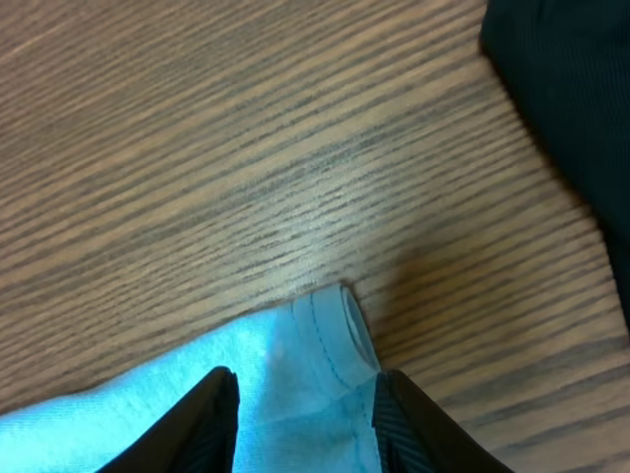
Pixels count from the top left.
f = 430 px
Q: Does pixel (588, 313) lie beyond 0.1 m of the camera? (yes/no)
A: yes
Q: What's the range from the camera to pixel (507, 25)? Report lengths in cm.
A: 12.6 cm
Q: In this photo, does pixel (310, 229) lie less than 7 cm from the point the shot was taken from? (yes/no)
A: no
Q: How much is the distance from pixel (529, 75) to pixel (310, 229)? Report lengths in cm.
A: 7.8 cm
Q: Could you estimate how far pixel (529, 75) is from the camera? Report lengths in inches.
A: 4.8 in
